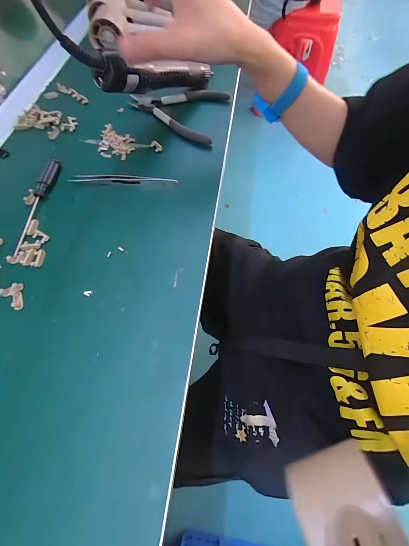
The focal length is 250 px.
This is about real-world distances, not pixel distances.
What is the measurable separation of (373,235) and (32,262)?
34.2 cm

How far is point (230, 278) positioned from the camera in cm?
44.1

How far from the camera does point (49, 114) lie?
348 mm

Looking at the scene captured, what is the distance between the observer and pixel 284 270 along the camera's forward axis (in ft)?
1.379

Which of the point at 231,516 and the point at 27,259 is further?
the point at 231,516

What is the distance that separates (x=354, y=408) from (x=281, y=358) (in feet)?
0.312

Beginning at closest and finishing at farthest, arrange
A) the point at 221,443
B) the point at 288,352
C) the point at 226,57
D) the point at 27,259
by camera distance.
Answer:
the point at 226,57 < the point at 27,259 < the point at 288,352 < the point at 221,443

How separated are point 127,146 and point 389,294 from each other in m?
0.354

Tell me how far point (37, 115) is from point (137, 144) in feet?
0.504

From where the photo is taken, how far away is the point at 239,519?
74.7cm

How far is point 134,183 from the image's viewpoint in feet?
0.994

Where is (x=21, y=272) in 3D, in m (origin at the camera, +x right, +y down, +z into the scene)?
(-0.185, -0.002, 0.262)

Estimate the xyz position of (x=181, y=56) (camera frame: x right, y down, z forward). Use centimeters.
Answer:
(-2.1, -20.5, 22.0)

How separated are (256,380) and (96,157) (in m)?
0.377

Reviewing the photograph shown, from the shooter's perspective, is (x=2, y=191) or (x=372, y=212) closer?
(x=372, y=212)

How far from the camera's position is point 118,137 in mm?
333

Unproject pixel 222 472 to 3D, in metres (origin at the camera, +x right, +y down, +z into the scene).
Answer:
(0.029, 0.302, 0.399)

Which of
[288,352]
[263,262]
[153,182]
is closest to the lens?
[153,182]

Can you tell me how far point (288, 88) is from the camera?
0.256 m

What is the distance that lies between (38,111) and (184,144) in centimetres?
21.8

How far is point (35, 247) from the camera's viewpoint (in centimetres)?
27.0

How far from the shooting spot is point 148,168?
31.2 centimetres

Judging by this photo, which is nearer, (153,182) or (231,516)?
(153,182)
